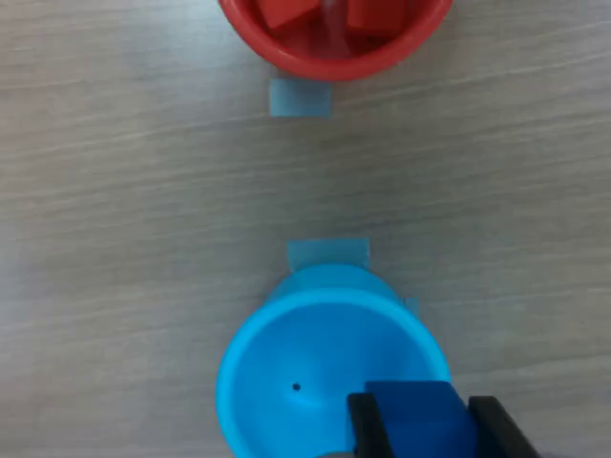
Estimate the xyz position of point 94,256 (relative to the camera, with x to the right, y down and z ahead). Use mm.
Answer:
(-114, 14, 319)

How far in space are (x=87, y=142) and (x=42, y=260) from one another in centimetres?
7.0

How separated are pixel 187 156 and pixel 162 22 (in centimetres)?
6.7

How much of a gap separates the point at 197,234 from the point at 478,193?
150 millimetres

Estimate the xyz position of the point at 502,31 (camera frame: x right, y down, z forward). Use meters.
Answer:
(0.097, -0.098, 0.288)

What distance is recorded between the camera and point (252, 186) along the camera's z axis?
308 mm

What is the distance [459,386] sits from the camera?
32.3 centimetres

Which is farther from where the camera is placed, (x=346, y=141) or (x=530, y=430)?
(x=530, y=430)

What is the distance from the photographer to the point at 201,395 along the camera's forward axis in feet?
1.086

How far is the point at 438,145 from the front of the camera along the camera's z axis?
29.9cm

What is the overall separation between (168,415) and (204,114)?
170 mm

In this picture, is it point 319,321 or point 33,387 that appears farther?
point 33,387

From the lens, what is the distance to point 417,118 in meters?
0.297

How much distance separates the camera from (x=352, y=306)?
0.306 meters

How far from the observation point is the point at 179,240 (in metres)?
0.315

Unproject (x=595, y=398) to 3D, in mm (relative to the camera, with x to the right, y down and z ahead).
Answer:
(158, 91, 321)

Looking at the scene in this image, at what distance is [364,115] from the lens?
11.74 inches

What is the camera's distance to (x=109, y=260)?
0.319 metres

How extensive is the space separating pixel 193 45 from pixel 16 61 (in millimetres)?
91

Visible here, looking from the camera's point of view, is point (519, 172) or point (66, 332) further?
point (66, 332)
